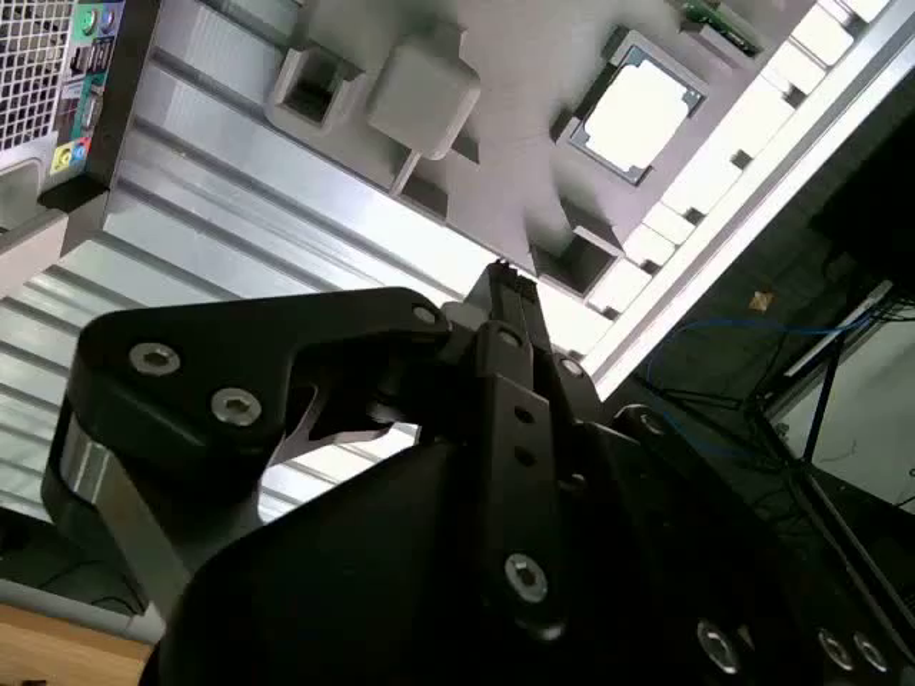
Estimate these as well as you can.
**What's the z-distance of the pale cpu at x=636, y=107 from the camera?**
About 11.3 in.

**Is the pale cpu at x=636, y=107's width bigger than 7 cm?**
No.

